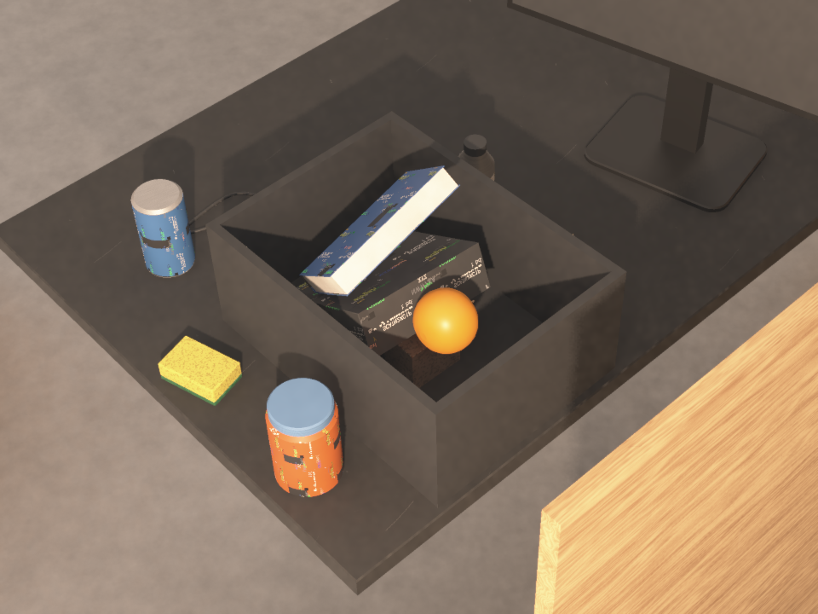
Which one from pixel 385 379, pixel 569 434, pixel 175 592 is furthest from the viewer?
pixel 569 434

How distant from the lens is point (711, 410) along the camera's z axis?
1.171 meters

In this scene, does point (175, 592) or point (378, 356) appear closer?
point (378, 356)

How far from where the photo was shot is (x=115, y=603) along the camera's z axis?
2.534m

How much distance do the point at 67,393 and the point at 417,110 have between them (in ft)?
3.771

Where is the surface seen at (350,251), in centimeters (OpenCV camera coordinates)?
(-6.6, -6.2, 159.1)

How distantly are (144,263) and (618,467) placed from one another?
0.947 meters

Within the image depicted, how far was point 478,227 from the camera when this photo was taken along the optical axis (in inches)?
70.33

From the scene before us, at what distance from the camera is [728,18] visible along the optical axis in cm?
179.7

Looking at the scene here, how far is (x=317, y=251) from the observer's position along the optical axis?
1.854 m

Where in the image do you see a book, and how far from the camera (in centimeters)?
(378, 231), 158.7 centimeters

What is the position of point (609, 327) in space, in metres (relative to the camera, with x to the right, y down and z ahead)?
(0.237, 0.025, 1.667)

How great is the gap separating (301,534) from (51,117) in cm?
213.0

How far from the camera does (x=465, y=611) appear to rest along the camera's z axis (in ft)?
8.214

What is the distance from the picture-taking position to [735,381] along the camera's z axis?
1.174 metres

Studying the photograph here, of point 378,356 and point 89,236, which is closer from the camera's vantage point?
point 378,356

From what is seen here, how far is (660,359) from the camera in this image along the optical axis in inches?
113.57

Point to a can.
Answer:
[164,228]

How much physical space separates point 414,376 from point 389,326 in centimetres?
9.5
